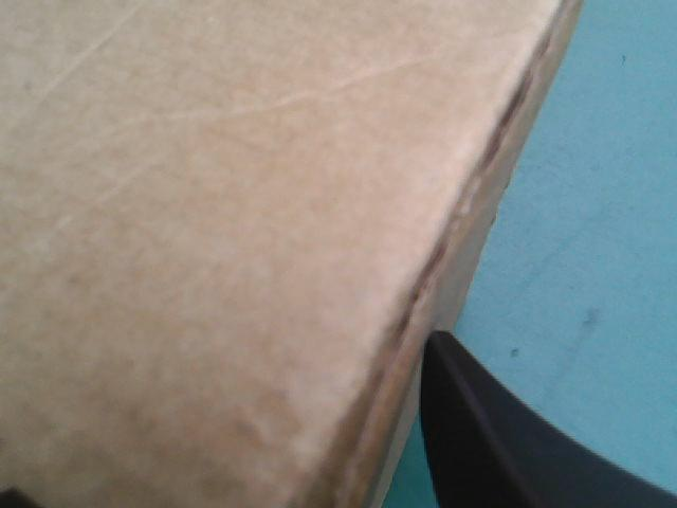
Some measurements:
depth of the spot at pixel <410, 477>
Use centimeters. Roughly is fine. 23 centimeters.
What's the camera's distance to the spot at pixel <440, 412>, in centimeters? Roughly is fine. 10 centimeters.
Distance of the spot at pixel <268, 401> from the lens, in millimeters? 73 millimeters.
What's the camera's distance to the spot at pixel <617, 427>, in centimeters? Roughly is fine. 22 centimeters.
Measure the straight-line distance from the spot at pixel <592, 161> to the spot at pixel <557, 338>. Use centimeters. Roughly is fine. 9 centimeters.
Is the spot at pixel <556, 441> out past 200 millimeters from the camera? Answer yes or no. No.
